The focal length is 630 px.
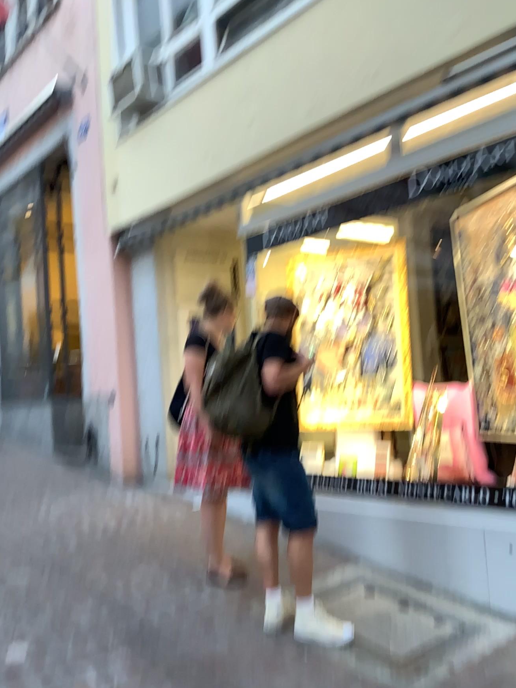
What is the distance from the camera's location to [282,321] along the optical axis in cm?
311

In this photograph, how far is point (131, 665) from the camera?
9.30 feet

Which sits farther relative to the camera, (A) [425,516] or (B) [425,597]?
(A) [425,516]

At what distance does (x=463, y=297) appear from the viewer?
3831mm

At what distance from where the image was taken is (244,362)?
308cm

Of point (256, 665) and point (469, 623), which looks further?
point (469, 623)

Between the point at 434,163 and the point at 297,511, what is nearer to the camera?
the point at 297,511

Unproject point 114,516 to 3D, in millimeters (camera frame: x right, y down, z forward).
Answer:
(-993, 1193, 4364)

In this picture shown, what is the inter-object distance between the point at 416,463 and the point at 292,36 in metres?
3.01

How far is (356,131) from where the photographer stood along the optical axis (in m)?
3.72

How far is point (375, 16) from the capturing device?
11.9 feet

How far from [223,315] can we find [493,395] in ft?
5.63

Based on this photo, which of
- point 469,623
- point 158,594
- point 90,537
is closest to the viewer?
point 469,623

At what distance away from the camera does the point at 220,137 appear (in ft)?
15.3

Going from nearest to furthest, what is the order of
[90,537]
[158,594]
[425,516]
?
[158,594] < [425,516] < [90,537]

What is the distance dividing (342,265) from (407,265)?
508mm

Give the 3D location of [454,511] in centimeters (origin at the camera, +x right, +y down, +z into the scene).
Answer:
(108, 92, 346)

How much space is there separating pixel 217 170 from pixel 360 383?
75.6 inches

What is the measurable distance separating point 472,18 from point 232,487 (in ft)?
9.25

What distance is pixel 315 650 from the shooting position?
2.84 m

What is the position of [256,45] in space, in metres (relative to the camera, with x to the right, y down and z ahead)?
(-0.01, -2.08, 4.43)

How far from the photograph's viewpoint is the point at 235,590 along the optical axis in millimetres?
3471

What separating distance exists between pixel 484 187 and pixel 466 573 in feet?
6.76
